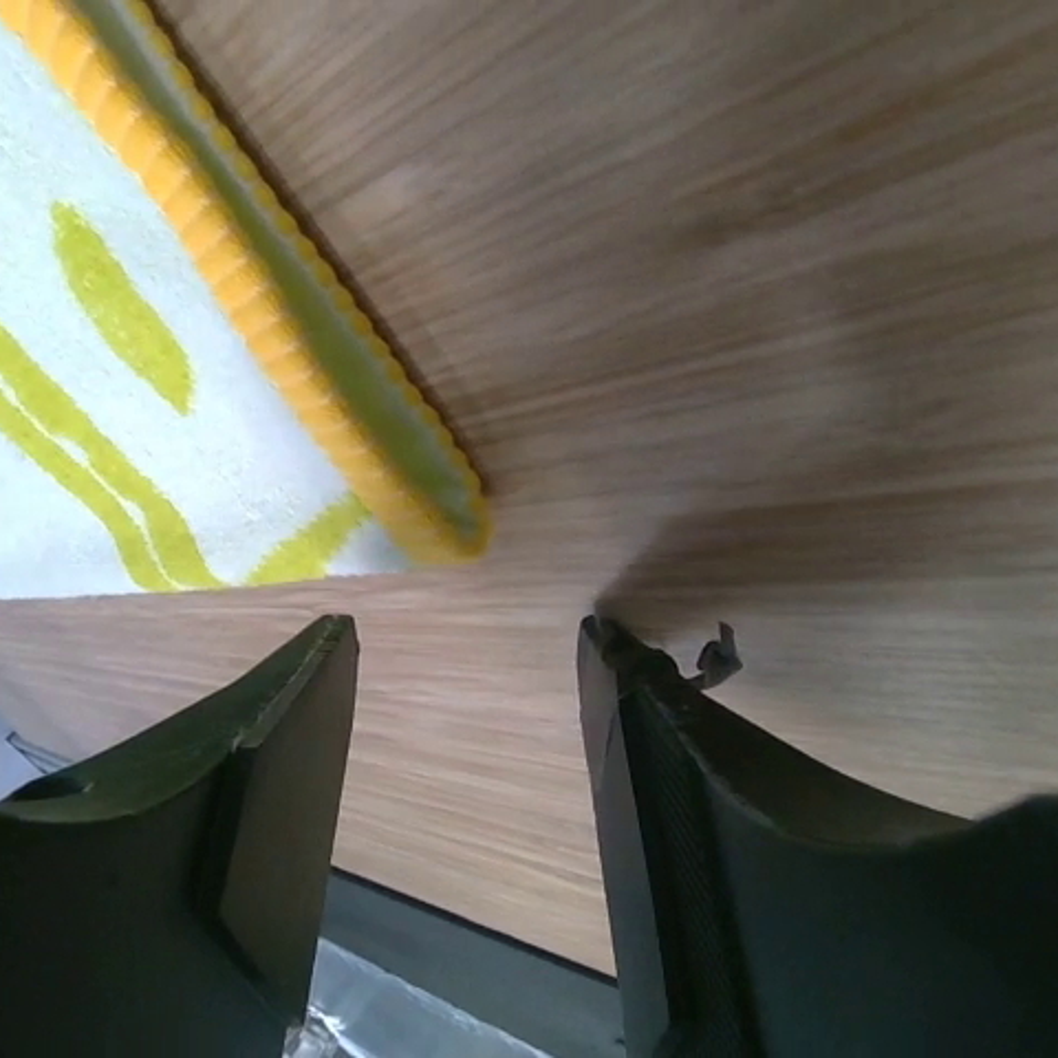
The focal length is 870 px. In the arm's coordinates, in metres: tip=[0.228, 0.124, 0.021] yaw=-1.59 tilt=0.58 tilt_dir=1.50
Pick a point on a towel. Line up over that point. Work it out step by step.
Towel: at (73, 369)
Spot straight below the gripper: (504, 584)
Offset right in the picture ≈ -0.103 m
Offset up in the picture ≈ 0.010 m
Picture right, in the arm's axes = (cos(yaw), sin(yaw)) = (cos(-1.59), sin(-1.59)) = (-0.019, -1.000)
Picture up, in the arm's axes = (-sin(yaw), cos(yaw)) = (1.000, -0.019)
Move = offset right × picture right + offset up × picture up = -0.103 × (-0.019, -1.000) + 0.010 × (1.000, -0.019) = (0.012, 0.103) m
New position = tip + move = (0.228, 0.124) + (0.012, 0.103) = (0.240, 0.227) m
Length of the move = √(0.012² + 0.103²) = 0.104 m
Lined up before the move (within 0.02 m)? 0.104 ≥ 0.02, so no
